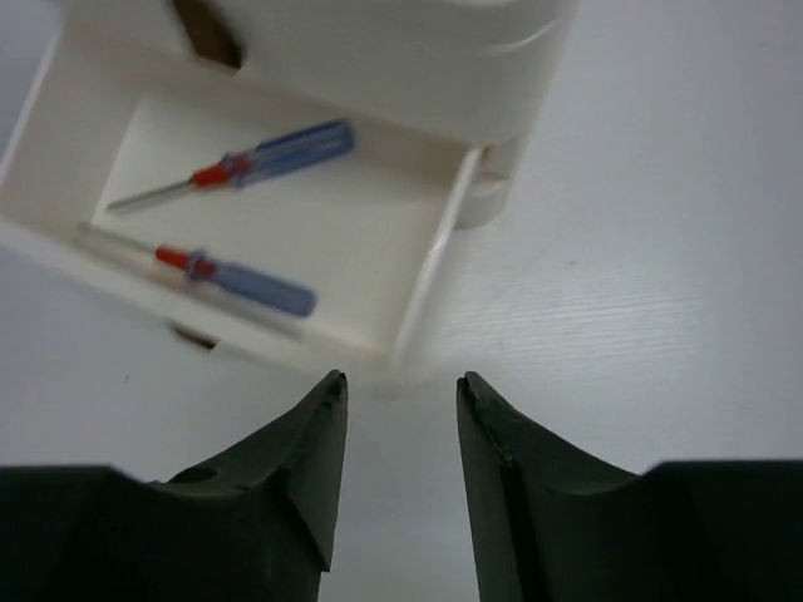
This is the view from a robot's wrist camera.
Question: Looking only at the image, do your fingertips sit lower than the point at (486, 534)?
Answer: No.

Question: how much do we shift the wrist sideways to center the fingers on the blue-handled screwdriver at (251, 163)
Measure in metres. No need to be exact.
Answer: Should be 0.09 m left.

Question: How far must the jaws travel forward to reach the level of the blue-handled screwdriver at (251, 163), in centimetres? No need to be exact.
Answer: 19 cm or so.

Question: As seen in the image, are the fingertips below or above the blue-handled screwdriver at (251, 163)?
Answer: The fingertips appear below the blue-handled screwdriver at (251, 163) in the image.

